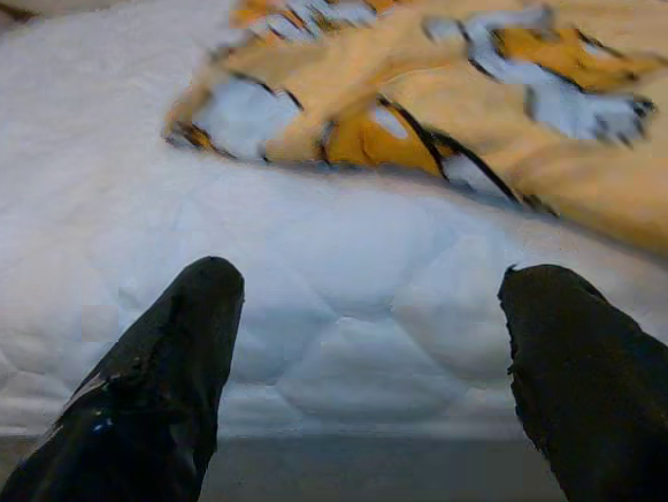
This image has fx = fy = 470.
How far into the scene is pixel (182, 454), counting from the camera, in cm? 6.8
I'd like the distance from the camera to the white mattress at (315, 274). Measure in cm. 34.6
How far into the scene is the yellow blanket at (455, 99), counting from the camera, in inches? 14.2
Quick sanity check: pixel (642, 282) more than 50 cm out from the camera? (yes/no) No.
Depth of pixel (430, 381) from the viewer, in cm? 33.1
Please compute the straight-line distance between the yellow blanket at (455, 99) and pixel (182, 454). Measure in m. 0.348
